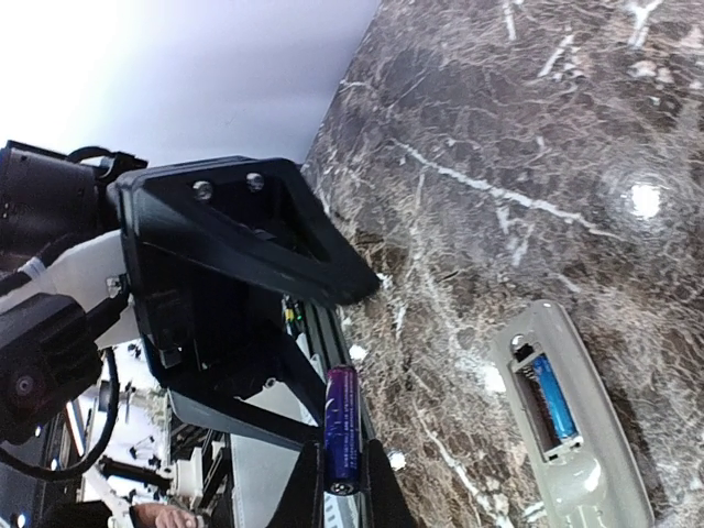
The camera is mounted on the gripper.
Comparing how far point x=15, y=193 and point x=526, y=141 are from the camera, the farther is point x=526, y=141.
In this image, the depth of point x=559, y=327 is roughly 16.0 centimetres.
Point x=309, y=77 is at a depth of 59.0 centimetres.
